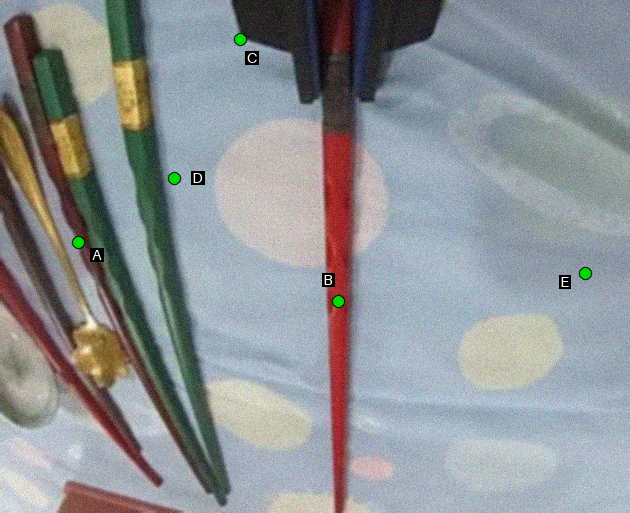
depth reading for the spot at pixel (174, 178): 15.1 centimeters
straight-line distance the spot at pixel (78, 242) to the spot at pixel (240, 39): 9.1 centimeters
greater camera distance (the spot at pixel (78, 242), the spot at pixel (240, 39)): the spot at pixel (78, 242)
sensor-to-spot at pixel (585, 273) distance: 14.2 centimeters
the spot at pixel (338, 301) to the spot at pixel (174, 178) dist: 6.2 centimeters
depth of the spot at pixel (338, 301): 16.2 centimeters
